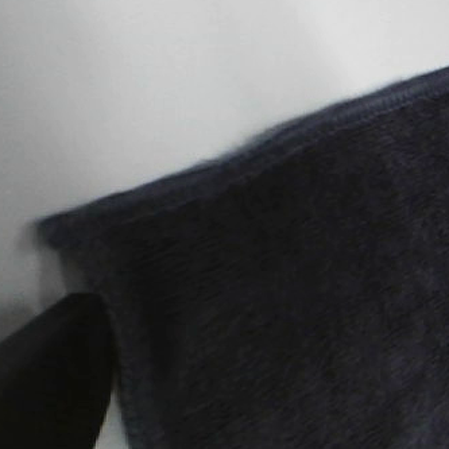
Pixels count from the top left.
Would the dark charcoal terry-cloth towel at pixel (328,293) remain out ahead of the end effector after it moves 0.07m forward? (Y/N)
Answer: N
